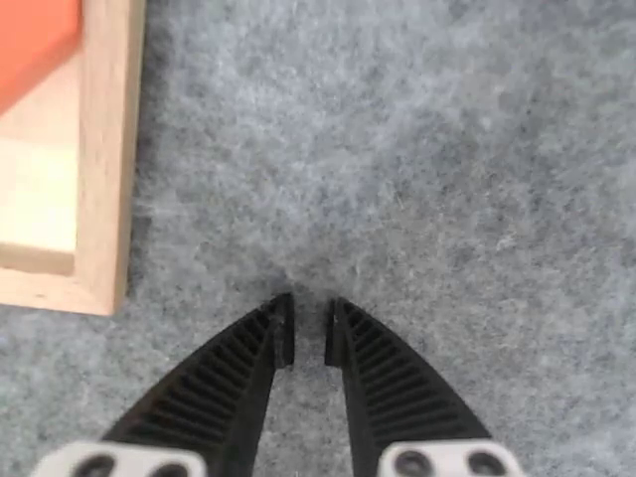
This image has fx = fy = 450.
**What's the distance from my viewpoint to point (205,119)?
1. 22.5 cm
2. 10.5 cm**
2

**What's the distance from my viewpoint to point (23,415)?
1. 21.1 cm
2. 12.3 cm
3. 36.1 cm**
2

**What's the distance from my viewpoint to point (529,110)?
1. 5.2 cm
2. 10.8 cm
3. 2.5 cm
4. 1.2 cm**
2

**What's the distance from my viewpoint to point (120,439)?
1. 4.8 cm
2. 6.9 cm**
2

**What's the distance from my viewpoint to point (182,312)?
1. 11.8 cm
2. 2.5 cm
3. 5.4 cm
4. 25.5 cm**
1

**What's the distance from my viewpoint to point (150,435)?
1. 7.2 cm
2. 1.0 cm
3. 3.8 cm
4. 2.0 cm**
1

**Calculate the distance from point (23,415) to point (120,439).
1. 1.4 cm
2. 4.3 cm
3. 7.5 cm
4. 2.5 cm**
3

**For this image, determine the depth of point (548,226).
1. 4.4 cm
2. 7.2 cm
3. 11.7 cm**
3

